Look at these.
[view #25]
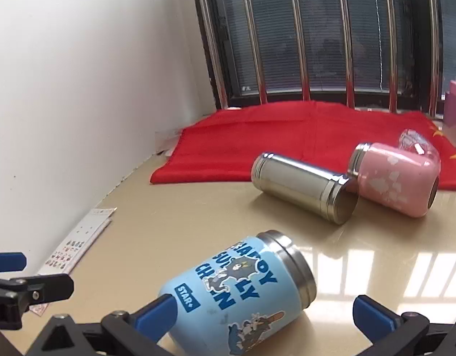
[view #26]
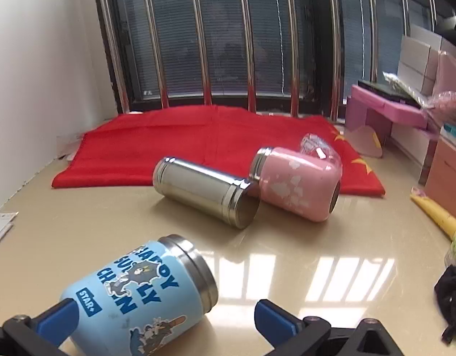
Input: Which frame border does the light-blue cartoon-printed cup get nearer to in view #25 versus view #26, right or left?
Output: right
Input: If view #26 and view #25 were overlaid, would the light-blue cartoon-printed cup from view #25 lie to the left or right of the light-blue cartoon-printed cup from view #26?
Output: right
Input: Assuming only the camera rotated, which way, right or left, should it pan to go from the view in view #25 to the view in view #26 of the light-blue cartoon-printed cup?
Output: right
